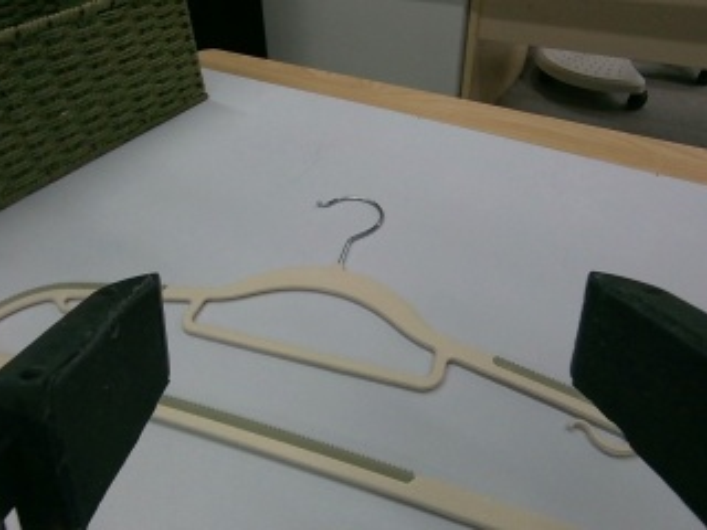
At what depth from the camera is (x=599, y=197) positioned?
0.35m

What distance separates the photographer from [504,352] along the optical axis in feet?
0.85

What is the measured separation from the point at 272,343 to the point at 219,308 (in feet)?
0.15

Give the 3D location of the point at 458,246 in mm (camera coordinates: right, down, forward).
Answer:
(69, -12, 322)

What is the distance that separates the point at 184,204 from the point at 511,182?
25.3cm

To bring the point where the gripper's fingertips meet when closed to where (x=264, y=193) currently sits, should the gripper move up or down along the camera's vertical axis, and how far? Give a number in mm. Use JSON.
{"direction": "up", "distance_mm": 63}

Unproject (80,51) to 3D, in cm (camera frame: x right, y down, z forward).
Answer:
(-22.7, -17.8, 38.5)

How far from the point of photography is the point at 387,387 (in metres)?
0.25

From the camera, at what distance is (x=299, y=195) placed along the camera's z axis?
373mm

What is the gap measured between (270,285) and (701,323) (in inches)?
9.78

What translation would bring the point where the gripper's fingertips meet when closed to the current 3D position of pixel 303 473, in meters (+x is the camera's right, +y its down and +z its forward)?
(-0.025, 0.087, 0.101)

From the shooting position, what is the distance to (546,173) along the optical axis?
37.8 centimetres

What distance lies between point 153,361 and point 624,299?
3.25 inches

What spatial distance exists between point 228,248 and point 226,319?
0.07 meters

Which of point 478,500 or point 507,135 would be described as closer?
point 478,500

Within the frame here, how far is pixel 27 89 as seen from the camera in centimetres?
36.3

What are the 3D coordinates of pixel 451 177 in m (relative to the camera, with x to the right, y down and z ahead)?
(0.076, -0.068, 0.381)

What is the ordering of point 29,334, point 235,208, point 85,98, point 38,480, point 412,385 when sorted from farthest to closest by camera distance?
point 85,98 → point 235,208 → point 29,334 → point 412,385 → point 38,480

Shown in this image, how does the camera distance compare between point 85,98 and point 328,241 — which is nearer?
point 328,241

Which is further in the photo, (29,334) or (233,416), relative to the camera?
(29,334)

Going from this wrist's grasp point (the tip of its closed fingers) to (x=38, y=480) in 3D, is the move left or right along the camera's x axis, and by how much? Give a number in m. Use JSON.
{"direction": "left", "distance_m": 0.042}

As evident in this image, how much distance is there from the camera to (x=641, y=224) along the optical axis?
0.33 m

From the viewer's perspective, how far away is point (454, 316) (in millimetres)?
278

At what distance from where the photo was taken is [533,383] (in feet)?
0.80

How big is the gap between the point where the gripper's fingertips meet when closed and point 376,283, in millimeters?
186

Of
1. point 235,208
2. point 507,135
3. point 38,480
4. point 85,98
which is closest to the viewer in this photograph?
point 38,480

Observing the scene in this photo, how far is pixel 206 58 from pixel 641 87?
152.7 cm
